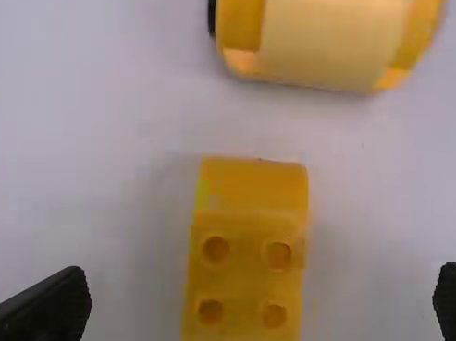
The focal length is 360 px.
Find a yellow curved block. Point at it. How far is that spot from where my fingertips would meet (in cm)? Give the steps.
Where the fingertips would meet: pixel (263, 285), depth: about 9.5 cm
Yellow curved block: pixel (342, 16), depth: about 8.1 cm
Ahead = object depth - fingertip depth = 8.1 - 9.5 = -1.4 cm
Right of the fingertips: about 1.8 cm
Down from the fingertips: about -6.5 cm
Straight-line distance = sqrt(ahead^2 + right^2 + down^2) = sqrt((-1.4)^2 + 1.8^2 + (-6.5)^2) = 6.9 cm
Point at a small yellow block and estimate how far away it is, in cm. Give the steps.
Pixel: (241, 307)
Edge pixels: (188, 260), (302, 268)
Span in the image = sqrt((302 - 188)^2 + (268 - 260)^2) = 114 px
True span: about 3.0 cm
Distance from the camera = focal length * true span / span in the image = 360 * 3.0 / 114 = 9.5 cm
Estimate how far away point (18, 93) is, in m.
0.114
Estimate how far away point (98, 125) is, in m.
0.115
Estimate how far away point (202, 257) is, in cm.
9.4
